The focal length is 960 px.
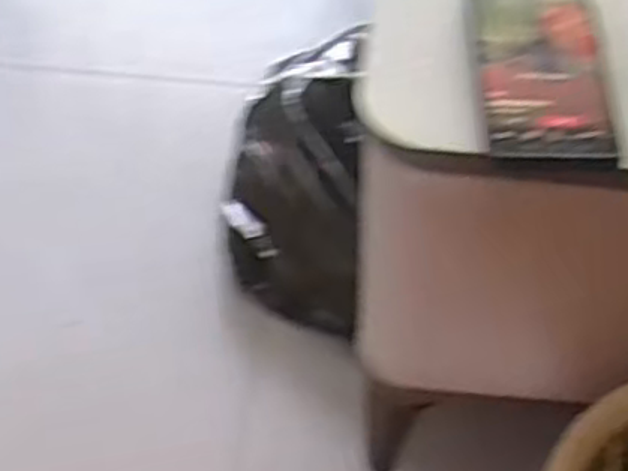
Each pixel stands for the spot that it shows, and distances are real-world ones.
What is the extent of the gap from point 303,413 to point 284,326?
0.291ft

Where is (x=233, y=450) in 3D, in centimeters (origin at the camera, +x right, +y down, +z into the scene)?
(-7.3, 19.5, 87.6)

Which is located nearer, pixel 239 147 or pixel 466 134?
pixel 466 134

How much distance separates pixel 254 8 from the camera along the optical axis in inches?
50.56

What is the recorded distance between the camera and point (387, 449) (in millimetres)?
800

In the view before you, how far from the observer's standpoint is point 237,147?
1076 mm

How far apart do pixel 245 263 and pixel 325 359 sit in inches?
4.96

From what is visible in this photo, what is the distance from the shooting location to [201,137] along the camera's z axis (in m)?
1.081

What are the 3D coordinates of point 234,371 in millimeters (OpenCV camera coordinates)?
(-73, 127, 906)

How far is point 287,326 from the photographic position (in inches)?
37.88

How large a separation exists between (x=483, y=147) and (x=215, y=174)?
594 mm

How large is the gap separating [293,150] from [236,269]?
135mm

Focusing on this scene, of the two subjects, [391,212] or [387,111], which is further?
[391,212]

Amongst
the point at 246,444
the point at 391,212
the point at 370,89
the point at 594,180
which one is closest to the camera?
the point at 594,180

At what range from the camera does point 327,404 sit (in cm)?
95.9

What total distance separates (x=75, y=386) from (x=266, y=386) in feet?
0.698

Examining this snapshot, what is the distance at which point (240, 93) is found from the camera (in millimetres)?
1099

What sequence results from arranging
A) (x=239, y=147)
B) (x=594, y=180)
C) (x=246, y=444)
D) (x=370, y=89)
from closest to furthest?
(x=594, y=180) → (x=370, y=89) → (x=246, y=444) → (x=239, y=147)

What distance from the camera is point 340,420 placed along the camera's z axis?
96.0 cm

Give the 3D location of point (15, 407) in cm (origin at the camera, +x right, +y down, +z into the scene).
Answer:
(-29.4, 17.2, 99.2)

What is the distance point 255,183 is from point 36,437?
0.331 metres

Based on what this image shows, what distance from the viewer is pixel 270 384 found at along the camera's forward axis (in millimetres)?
917

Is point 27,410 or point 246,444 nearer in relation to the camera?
point 246,444
